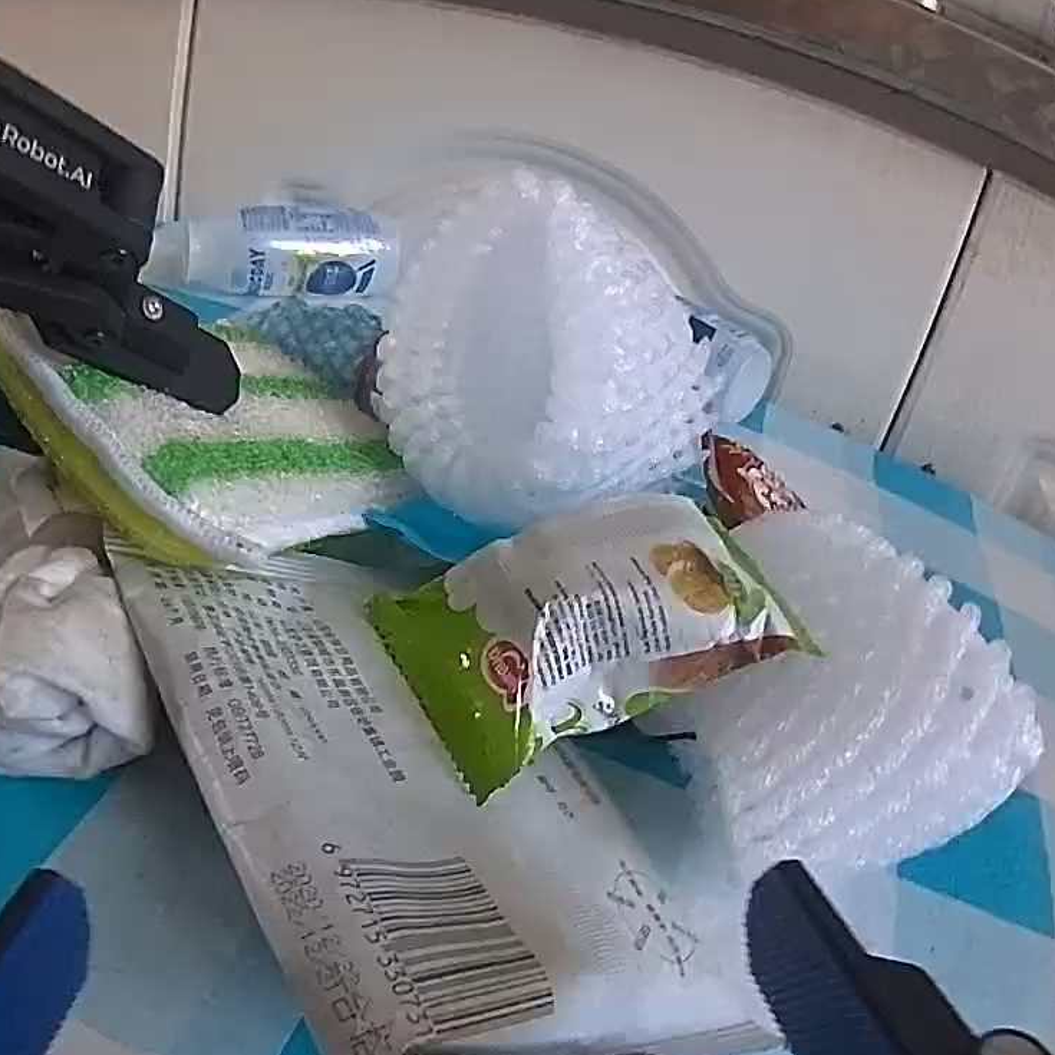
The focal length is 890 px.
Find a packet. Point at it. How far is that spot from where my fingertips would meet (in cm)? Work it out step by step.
Where the fingertips would meet: at (433, 880), depth ≈ 12.9 cm
Packet: at (630, 603), depth ≈ 15.5 cm
Ahead = object depth - fingertip depth = 15.5 - 12.9 = 2.6 cm
Right of the fingertips ≈ 3.5 cm
Down from the fingertips ≈ -4.2 cm
Total distance = √(ahead² + right² + down²) = √(2.6² + 3.5² + (-4.2)²) = 6.1 cm
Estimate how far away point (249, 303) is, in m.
0.369
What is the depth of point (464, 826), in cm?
14.7
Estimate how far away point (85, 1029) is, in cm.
13.3
